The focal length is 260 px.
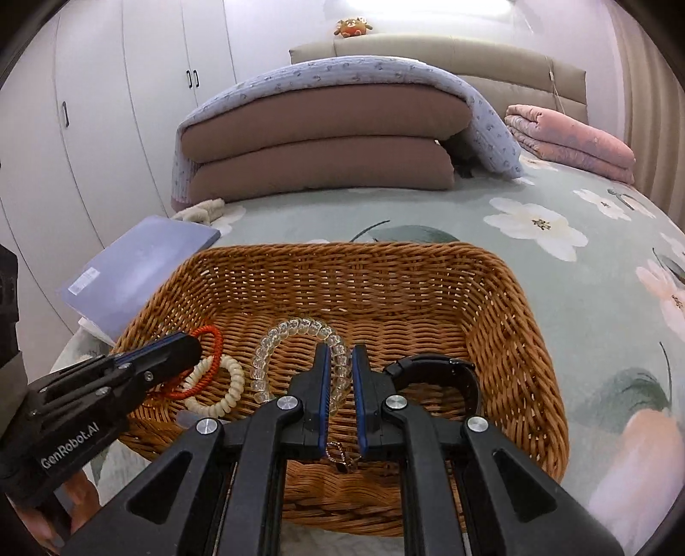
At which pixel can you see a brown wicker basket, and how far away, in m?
(505, 308), 0.148 m

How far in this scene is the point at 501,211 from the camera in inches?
14.74

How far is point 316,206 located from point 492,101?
1.364 metres

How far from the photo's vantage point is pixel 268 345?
0.133 m

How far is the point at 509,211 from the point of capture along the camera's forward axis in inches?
14.64

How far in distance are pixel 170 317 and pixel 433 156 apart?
0.490 metres

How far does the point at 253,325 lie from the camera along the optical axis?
22.7 cm

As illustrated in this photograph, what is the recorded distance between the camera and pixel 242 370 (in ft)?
0.572

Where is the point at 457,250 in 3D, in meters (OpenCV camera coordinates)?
(0.090, -0.027, 0.190)

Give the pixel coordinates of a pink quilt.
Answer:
(570, 141)

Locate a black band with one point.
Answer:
(437,368)

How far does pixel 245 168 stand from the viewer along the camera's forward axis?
1.633ft

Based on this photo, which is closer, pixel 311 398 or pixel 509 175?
pixel 311 398

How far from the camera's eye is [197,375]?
175mm

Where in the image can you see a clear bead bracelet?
[296, 327]

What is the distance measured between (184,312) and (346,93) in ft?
1.504

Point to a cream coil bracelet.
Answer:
[223,389]

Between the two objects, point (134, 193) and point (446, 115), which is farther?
point (134, 193)

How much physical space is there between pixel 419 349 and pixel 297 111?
473 millimetres

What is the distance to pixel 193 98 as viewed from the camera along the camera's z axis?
108.7 centimetres

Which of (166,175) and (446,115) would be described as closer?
(446,115)

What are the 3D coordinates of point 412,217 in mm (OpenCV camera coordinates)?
(109, -102, 380)
